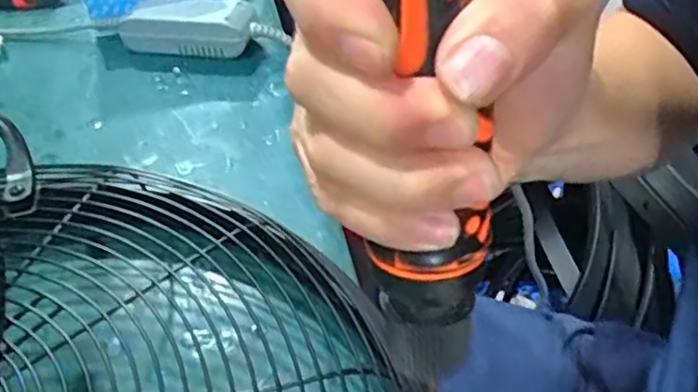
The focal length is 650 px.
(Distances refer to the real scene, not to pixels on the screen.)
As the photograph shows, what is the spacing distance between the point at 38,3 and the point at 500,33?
0.678 metres

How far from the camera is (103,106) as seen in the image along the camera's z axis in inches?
21.61

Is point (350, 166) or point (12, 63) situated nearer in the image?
point (350, 166)

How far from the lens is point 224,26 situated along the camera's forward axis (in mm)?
576

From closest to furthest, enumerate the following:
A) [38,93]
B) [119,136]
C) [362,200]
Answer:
[362,200], [119,136], [38,93]

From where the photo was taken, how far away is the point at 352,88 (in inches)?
6.57

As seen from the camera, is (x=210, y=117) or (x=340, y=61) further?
(x=210, y=117)

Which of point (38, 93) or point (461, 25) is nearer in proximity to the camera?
point (461, 25)

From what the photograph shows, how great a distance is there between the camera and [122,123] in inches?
20.79

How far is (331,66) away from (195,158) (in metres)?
0.336

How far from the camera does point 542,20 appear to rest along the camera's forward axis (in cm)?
15.8

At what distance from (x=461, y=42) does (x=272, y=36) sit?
449mm

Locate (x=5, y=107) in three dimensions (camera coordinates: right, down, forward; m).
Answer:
(-0.295, -0.076, 0.549)

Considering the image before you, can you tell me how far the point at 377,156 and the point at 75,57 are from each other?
530 mm

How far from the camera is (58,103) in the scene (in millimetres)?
562

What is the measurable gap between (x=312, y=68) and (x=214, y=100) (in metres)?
0.395

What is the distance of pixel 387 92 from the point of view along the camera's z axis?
16.4cm

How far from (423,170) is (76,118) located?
453mm

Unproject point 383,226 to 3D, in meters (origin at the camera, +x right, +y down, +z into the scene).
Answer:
(0.010, 0.009, 0.189)

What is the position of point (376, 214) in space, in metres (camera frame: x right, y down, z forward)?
(0.008, 0.005, 0.187)

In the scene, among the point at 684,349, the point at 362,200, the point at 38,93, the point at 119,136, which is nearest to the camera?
the point at 362,200

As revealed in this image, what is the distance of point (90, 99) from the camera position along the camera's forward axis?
0.559 metres

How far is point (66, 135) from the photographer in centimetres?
53.2
